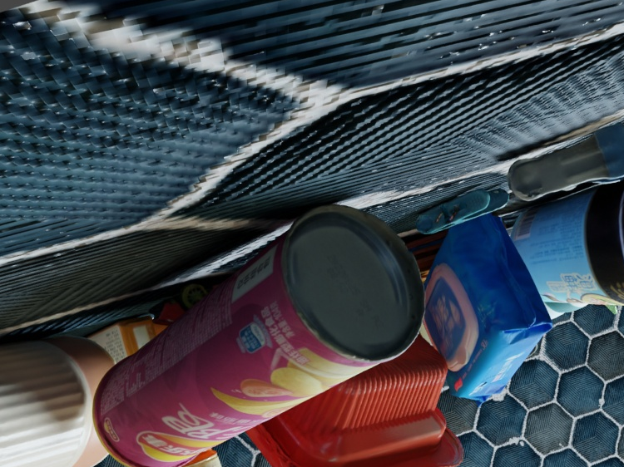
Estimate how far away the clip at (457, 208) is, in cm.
42.9
